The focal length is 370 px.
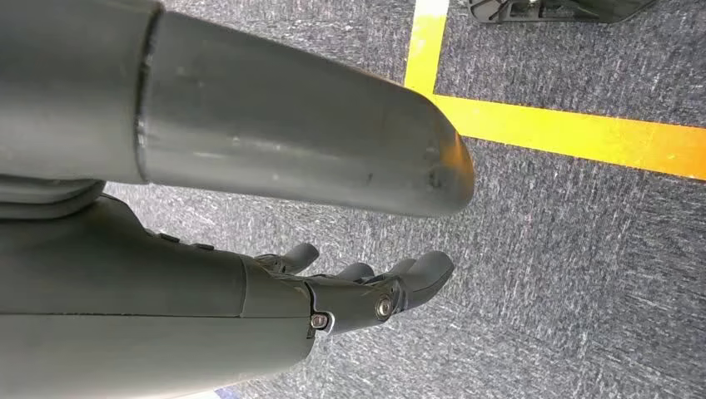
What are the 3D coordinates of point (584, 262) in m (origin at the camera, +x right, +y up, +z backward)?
(0.394, -0.110, -0.629)

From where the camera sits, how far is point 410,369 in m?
0.855

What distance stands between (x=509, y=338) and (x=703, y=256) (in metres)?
0.333

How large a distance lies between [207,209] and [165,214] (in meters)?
0.306

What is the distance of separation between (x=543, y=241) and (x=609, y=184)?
5.59 inches

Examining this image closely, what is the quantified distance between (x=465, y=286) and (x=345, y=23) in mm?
653

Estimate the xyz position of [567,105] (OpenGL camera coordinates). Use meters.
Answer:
(0.360, 0.156, -0.623)

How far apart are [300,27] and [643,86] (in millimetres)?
754

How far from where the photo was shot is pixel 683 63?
530mm

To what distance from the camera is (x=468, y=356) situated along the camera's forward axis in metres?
0.769

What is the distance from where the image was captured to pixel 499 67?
2.234ft

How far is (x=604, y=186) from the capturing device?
1.975 feet

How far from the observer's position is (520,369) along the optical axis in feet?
2.326

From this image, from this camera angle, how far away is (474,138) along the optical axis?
2.371 ft

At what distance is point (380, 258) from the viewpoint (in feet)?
2.883

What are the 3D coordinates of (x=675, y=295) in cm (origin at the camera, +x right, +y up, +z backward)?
(49.1, -14.9, -56.2)

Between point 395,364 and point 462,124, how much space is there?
571 millimetres

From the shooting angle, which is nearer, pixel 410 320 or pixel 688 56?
pixel 688 56

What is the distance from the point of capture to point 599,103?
0.595 meters

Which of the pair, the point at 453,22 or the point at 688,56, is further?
the point at 453,22
